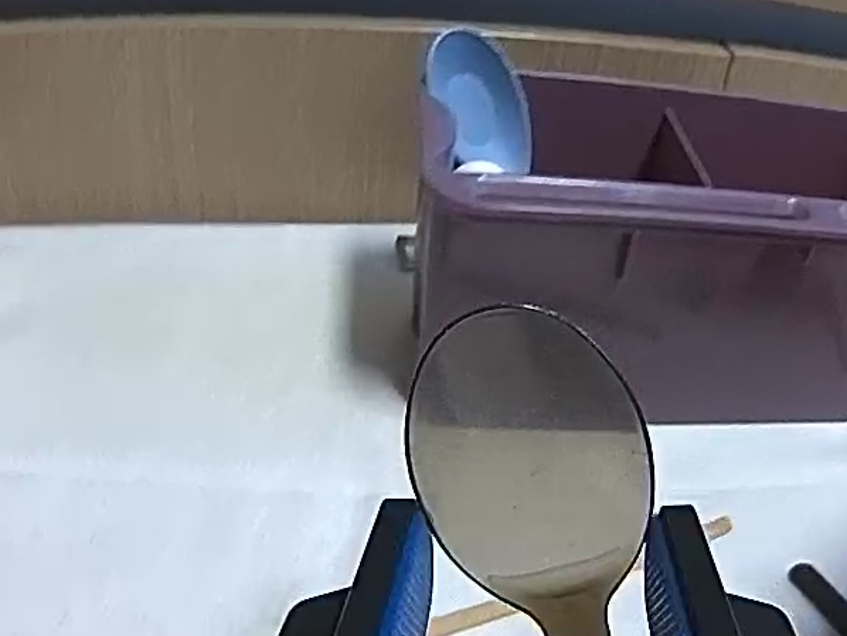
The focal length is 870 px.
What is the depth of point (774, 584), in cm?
26.8
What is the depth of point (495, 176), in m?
0.24
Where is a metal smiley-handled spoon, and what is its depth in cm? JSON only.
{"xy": [526, 438], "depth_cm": 12.7}
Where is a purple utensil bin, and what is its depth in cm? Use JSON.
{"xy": [723, 240], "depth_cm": 26.5}
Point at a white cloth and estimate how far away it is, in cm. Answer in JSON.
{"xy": [61, 476], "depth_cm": 25.0}
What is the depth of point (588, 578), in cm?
12.2
